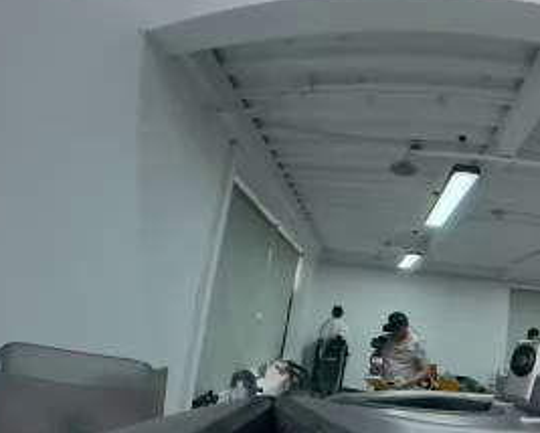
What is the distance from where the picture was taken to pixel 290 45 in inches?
65.67

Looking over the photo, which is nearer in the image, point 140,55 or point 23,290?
point 23,290

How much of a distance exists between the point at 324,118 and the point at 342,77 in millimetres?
430

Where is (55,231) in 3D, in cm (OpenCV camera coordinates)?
(-81.5, 4.1, 102.4)

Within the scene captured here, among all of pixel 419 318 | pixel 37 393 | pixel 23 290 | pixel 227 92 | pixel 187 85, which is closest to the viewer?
pixel 37 393

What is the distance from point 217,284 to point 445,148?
226.3cm

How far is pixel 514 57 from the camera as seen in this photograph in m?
1.306

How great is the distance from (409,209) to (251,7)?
293.6 centimetres

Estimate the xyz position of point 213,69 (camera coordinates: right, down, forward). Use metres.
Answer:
(-0.344, -0.911, 1.807)

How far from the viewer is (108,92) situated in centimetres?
122.4

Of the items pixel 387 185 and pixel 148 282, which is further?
pixel 387 185

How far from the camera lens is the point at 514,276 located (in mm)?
4622

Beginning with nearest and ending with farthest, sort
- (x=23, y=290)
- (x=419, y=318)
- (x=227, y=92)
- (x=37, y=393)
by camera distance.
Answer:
(x=37, y=393) < (x=23, y=290) < (x=227, y=92) < (x=419, y=318)

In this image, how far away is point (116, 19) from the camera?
1200 mm

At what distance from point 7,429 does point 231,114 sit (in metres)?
1.933

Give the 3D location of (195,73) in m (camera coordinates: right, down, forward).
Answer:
(-0.432, -0.841, 1.706)

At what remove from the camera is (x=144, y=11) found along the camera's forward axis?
4.441 ft

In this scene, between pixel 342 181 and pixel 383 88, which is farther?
pixel 342 181

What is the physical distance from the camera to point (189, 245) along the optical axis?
1.918 m

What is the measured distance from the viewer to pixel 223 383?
113.85 inches

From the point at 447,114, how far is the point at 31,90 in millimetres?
2258

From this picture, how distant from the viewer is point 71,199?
1.092m

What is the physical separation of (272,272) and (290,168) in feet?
5.415
